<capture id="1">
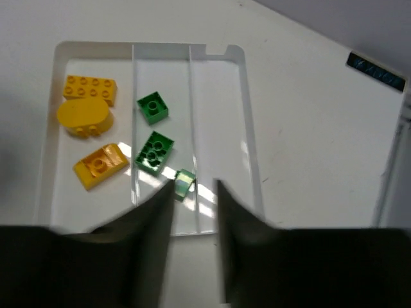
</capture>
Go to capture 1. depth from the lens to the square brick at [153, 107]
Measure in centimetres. Depth: 35.4 cm.
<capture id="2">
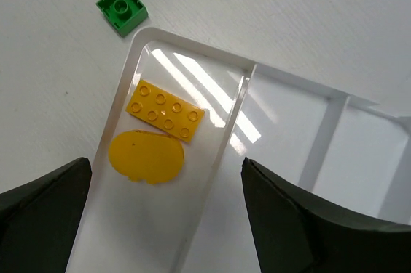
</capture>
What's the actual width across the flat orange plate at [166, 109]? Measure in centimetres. Looks like 3.2 cm.
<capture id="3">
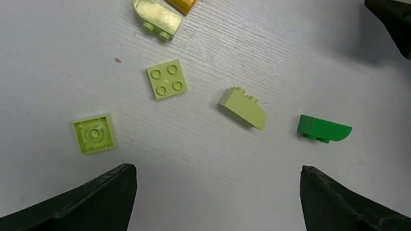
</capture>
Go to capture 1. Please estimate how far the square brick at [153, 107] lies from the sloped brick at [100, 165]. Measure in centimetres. Around 10.6 cm.
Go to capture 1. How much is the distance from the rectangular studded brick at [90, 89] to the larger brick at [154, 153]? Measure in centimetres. 12.4 cm
